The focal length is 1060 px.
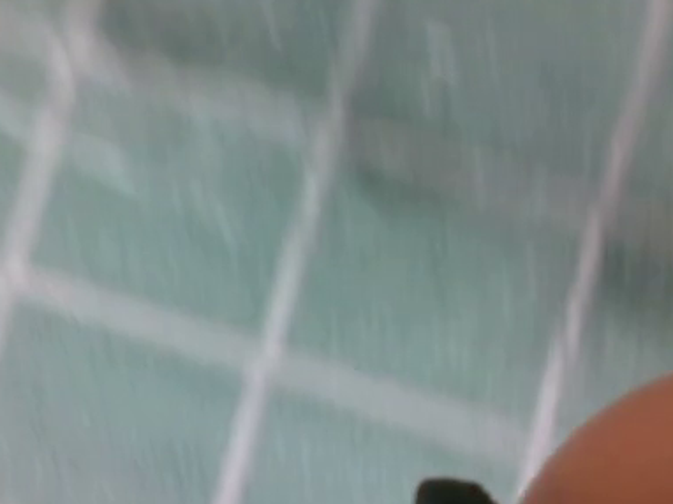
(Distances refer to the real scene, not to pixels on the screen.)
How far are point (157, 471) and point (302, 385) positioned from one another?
32 millimetres

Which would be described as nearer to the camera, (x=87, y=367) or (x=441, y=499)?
(x=441, y=499)

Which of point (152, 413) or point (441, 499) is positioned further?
point (152, 413)

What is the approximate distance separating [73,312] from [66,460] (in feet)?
0.092

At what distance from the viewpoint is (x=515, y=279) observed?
204mm

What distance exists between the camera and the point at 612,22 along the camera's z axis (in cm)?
21.2

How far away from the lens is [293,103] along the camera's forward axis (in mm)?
208

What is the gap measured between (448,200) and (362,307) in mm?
26

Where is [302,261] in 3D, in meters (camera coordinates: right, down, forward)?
(-0.007, 0.002, 0.205)

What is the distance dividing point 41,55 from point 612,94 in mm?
111

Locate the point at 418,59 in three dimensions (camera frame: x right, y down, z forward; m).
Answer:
(0.016, -0.038, 0.210)

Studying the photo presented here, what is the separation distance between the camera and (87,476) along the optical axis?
7.74 inches

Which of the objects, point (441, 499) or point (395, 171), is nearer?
point (441, 499)

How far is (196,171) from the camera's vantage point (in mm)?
203

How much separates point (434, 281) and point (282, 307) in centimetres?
3.0

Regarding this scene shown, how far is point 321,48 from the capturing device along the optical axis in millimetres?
209

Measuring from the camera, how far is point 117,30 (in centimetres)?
20.5

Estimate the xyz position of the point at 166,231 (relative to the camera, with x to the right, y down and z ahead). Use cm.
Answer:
(-3.3, -0.4, 20.3)

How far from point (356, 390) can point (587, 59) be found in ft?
0.257

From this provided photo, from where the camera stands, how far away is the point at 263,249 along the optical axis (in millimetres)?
205

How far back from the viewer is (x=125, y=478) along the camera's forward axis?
0.198m
